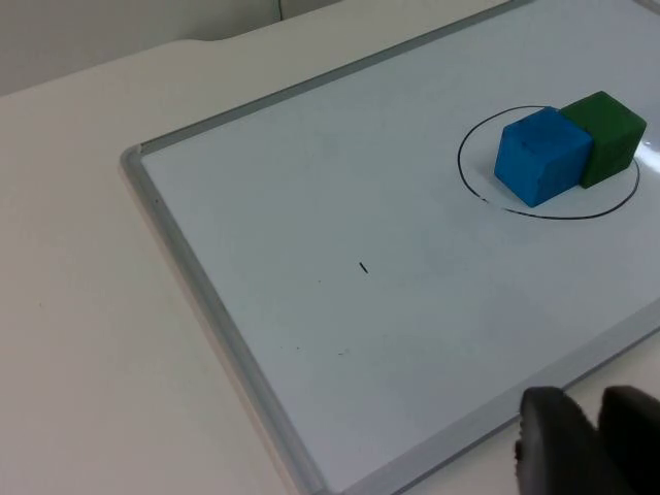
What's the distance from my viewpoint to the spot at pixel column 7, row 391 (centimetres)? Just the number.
43
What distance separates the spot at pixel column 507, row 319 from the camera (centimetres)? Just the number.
45
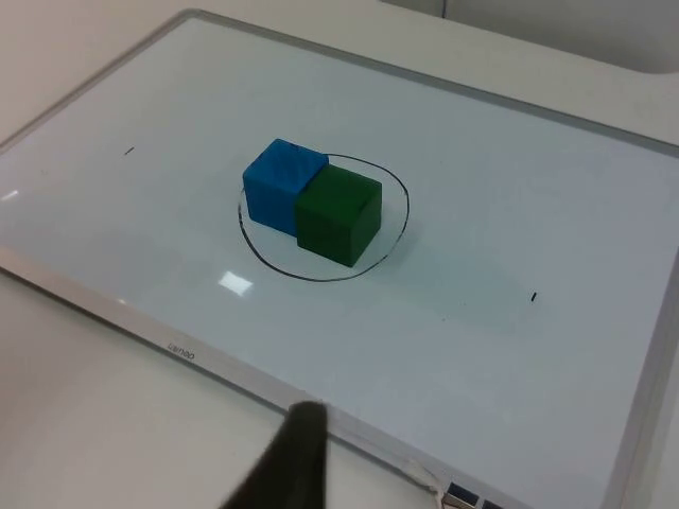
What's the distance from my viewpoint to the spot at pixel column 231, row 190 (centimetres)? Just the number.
56
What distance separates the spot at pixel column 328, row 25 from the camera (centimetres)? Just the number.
74
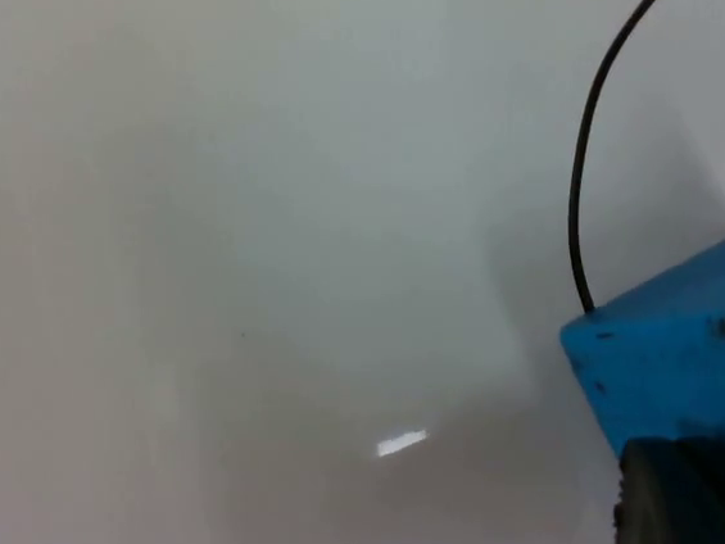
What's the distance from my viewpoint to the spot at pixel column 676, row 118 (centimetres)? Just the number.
17
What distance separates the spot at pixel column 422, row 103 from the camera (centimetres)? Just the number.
16
